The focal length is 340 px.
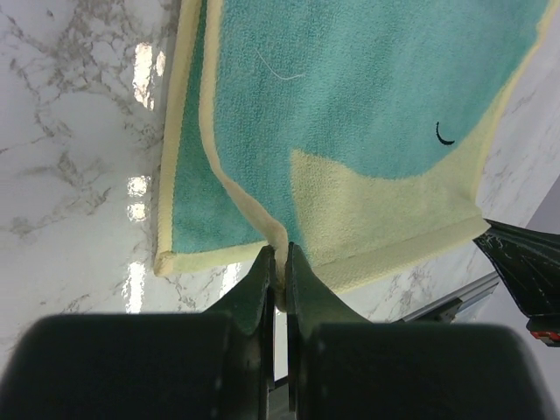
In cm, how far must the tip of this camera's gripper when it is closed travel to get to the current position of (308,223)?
4.5

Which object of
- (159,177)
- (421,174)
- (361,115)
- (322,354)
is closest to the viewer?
(322,354)

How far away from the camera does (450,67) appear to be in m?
0.230

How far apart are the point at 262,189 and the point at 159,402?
0.148 m

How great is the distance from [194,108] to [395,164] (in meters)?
0.140

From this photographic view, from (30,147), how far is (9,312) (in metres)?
0.077

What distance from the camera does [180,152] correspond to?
0.153 metres

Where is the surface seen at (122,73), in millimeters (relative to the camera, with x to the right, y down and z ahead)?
(-60, -51, 126)

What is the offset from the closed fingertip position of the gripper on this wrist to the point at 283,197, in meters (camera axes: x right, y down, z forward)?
(0.001, -0.026, 0.034)

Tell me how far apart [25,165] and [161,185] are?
0.051 metres

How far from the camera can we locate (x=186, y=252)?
182 mm

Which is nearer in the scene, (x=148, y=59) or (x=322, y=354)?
(x=322, y=354)

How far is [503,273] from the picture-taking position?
0.269 m

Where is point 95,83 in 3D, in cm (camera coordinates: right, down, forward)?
(-6.8, -4.6, 12.2)

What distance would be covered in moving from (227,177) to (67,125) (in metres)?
0.068

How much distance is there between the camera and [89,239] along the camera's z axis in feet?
0.494

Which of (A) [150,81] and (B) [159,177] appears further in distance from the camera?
(B) [159,177]

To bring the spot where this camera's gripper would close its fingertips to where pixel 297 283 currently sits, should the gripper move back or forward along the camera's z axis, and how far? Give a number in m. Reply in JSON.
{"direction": "back", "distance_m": 0.048}

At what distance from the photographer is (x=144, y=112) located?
0.137m

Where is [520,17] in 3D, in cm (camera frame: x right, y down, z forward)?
(17.7, -14.6, 25.6)

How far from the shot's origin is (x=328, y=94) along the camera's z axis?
0.179 metres

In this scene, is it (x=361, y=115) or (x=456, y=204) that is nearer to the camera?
(x=361, y=115)

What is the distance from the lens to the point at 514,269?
263 mm

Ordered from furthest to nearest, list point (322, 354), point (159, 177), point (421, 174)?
point (421, 174), point (159, 177), point (322, 354)

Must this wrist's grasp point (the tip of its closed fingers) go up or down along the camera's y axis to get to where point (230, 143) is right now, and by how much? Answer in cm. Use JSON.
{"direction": "up", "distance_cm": 5.0}

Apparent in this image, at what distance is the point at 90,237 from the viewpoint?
0.150 metres

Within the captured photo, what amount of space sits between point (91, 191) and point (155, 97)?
4.7 centimetres
